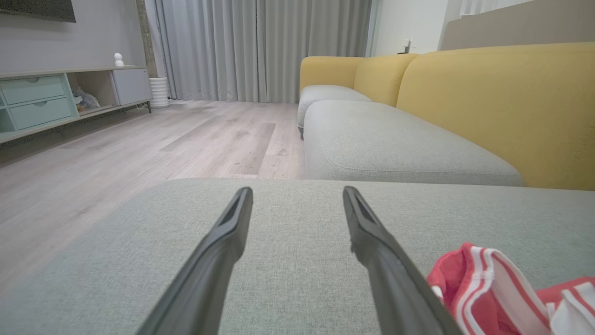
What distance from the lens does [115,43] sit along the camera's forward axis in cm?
229.2

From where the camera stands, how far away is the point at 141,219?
30.5 centimetres

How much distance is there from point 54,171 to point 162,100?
1873mm

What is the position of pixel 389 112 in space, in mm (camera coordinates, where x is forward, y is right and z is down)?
(1130, 463, -327)

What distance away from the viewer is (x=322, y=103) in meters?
1.36

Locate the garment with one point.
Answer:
(483,289)

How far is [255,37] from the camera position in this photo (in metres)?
3.15

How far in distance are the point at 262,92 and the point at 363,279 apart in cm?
359.0

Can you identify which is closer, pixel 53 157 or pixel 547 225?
pixel 547 225

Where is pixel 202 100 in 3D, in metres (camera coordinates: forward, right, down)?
(3.469, -1.451, -1.190)

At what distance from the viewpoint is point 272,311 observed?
0.19m

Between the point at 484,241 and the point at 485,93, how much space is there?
789 millimetres

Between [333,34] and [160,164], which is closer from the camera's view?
[160,164]

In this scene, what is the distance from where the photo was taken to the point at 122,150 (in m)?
1.50

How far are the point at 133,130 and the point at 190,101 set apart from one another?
5.161 ft

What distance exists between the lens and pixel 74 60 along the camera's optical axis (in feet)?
6.13

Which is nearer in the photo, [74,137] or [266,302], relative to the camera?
[266,302]

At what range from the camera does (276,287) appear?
0.21 metres
